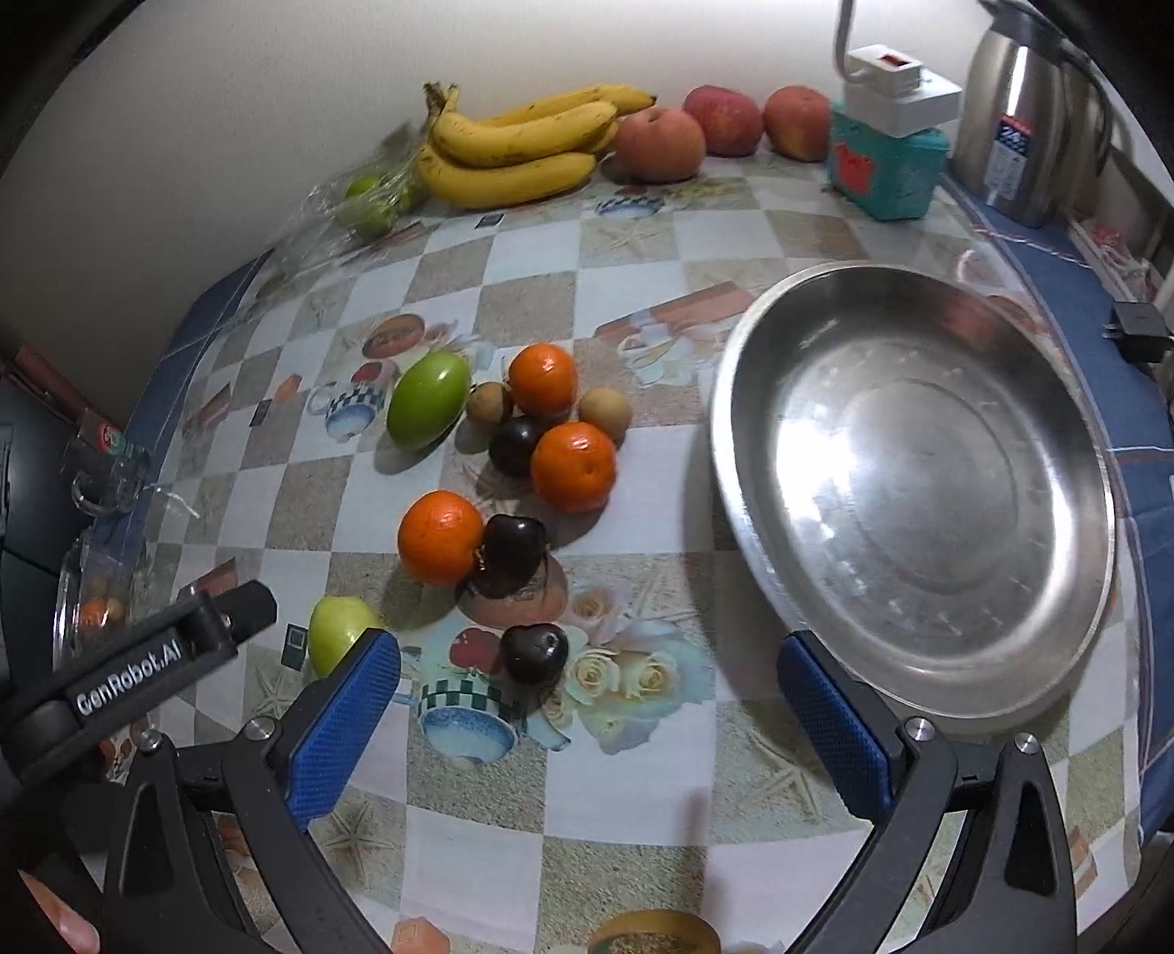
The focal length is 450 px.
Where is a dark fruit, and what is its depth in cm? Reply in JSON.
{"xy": [536, 650], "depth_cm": 16.1}
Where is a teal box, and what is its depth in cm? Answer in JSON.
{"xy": [890, 177], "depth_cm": 19.7}
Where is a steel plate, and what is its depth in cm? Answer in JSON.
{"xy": [915, 478], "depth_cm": 17.0}
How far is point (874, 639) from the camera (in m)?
0.150
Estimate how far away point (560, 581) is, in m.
0.189
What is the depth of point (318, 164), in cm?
36.0
